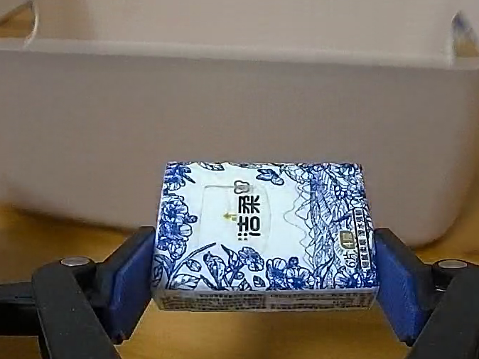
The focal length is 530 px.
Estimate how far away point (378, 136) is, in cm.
21.2
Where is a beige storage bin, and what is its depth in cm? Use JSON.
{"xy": [227, 102], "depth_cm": 20.5}
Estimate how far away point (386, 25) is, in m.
0.38
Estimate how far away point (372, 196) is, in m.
0.23
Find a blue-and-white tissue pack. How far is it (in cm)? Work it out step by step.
Location: (266, 227)
Edges: (155, 236), (372, 236)
Size in pixels = 372 - 155 = 217 px
Real size: about 5.5 cm
Distance from the camera = focal length * real size / size in pixels = 530 * 5.5 / 217 = 13.4 cm
